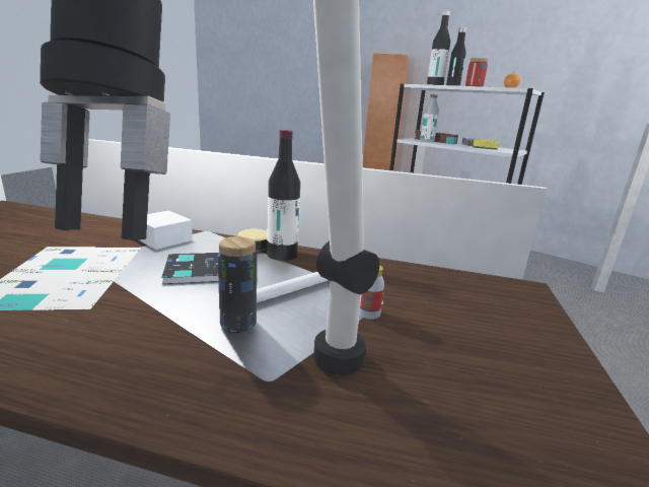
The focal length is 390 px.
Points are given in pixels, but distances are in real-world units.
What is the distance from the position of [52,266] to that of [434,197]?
3.170 feet

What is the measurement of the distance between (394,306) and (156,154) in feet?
1.900

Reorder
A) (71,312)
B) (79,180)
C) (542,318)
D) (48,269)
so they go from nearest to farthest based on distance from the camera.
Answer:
(79,180) < (71,312) < (542,318) < (48,269)

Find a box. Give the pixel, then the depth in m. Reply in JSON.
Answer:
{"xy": [167, 229], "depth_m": 0.958}

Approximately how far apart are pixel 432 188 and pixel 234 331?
28.83 inches

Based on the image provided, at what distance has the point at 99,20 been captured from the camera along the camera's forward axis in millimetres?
252

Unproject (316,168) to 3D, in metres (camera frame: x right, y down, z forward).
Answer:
(-0.023, -0.228, 1.181)

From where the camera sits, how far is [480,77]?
153.5cm

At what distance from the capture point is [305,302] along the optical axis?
75.1cm

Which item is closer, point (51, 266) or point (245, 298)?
point (245, 298)

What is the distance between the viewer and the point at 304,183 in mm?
1206

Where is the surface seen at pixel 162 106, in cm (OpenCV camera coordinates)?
(-11.7, -10.0, 28.1)

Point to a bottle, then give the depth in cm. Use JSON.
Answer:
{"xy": [283, 203], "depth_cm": 88.7}

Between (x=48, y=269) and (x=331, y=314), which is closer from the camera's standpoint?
(x=331, y=314)

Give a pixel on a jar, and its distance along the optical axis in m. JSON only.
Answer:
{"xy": [237, 283], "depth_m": 0.604}

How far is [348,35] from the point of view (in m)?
0.389

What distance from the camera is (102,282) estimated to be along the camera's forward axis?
773mm

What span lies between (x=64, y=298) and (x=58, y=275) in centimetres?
11.3

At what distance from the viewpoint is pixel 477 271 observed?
1163 mm

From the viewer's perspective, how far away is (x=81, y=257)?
0.879 m
